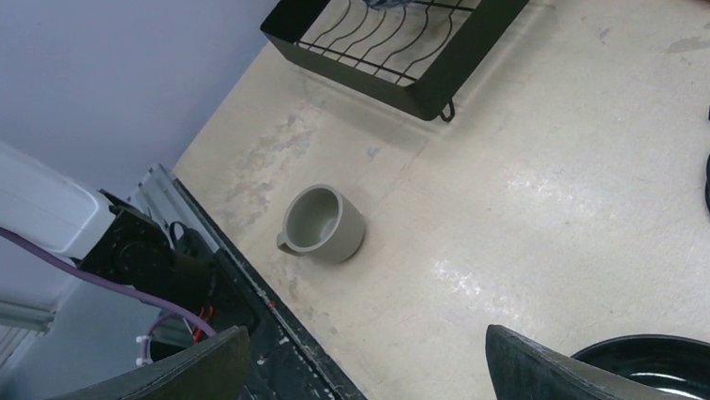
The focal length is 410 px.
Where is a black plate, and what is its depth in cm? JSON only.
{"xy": [679, 365], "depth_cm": 23.1}
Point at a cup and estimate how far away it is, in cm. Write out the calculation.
Location: (317, 208)
Edges: (286, 211), (362, 239)
Size in pixels = sqrt((362 - 286)^2 + (239 - 211)^2) = 81 px
Real size ≈ 7.6 cm
Depth = focal length * real size / size in pixels = 410 * 7.6 / 81 = 38.5 cm
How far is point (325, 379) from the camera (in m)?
0.36
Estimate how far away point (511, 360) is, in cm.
11.8
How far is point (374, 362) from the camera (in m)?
0.34
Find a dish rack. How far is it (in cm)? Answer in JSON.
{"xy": [402, 53], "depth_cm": 46.5}
